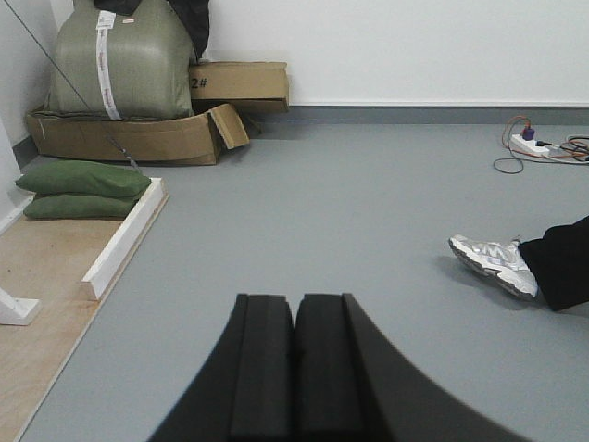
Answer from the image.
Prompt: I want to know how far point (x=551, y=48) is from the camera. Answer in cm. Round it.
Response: 231

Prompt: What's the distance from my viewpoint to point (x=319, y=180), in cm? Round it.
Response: 207

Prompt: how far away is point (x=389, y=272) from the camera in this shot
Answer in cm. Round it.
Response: 152

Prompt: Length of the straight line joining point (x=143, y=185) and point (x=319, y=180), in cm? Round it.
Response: 75

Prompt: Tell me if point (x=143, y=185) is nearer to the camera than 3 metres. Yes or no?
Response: yes

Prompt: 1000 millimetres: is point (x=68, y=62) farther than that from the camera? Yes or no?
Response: yes

